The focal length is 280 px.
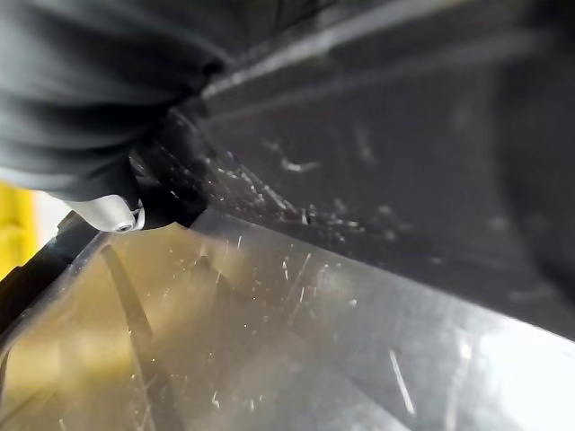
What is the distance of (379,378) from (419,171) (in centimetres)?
4.6

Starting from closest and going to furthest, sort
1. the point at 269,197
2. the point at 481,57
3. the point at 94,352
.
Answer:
1. the point at 481,57
2. the point at 269,197
3. the point at 94,352

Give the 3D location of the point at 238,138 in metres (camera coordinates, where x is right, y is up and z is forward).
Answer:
(-0.009, 0.024, 0.074)

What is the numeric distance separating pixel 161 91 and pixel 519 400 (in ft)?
0.302

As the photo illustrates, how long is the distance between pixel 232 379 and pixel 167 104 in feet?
0.258

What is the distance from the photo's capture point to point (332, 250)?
8.8 cm

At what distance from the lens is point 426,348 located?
0.062m

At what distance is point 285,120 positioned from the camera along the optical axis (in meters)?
0.060

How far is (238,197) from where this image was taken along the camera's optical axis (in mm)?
101

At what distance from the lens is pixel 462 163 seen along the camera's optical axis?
0.056m

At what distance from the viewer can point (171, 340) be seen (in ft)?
0.353

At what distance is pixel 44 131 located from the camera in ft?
0.212

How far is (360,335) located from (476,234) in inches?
1.37

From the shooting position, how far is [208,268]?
0.116 meters

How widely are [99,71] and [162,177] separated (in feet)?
0.256

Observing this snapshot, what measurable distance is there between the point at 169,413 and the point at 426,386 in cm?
7.8

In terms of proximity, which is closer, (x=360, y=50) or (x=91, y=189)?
(x=360, y=50)

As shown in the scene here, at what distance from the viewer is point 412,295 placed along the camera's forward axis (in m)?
0.068

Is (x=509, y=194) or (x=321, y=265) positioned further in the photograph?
(x=321, y=265)

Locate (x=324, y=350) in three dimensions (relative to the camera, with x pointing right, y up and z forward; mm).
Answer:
(13, -32, 74)

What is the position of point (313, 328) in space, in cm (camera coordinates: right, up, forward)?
(1.1, -2.7, 7.9)

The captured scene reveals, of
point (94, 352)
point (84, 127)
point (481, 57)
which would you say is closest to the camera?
point (481, 57)

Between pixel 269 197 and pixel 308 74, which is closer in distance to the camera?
pixel 308 74
